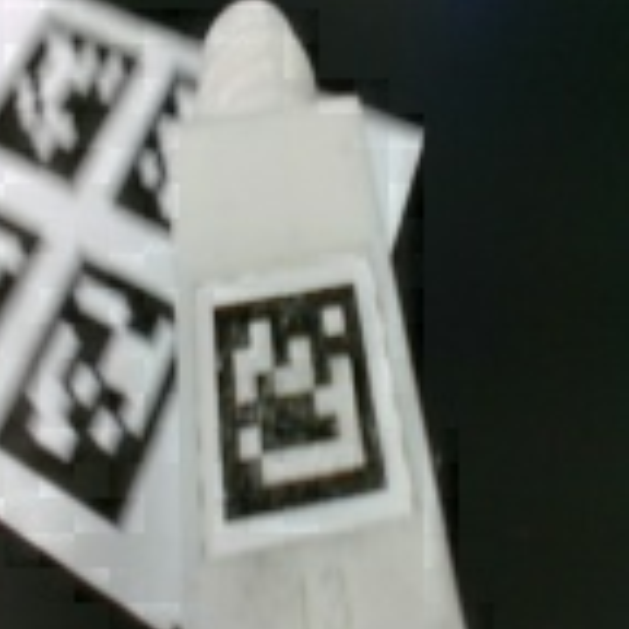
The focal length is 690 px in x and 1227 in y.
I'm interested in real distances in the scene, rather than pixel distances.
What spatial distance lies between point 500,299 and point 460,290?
1.2cm

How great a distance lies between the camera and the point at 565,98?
25.0 centimetres

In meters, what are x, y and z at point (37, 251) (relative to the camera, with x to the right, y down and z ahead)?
(-0.095, -0.012, 0.234)

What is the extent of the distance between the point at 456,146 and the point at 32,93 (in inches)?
6.43

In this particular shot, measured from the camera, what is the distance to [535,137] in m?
0.242

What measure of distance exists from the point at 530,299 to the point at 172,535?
114mm

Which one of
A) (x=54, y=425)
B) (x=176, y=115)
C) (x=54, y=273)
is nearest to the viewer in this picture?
(x=54, y=425)

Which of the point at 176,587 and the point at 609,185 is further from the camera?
the point at 609,185

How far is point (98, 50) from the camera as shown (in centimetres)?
28.0

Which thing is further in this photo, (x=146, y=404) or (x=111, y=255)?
(x=111, y=255)

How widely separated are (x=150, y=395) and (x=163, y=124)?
0.075 metres

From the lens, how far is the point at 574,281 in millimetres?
215

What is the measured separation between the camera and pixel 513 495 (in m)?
0.186

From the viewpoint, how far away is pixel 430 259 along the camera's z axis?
22.2 centimetres

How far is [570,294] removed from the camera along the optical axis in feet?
0.699

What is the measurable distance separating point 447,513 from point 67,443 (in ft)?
0.361

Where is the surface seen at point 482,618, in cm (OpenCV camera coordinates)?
(4.2, 4.3, 17.3)

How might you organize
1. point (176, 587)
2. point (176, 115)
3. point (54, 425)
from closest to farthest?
point (176, 587)
point (54, 425)
point (176, 115)

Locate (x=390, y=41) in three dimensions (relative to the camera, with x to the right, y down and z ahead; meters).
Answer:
(0.029, -0.059, 0.270)

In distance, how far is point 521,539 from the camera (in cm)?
18.1

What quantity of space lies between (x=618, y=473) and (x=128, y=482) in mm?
134

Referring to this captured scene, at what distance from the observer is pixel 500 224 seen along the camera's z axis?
0.744ft

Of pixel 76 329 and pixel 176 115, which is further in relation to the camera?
pixel 176 115
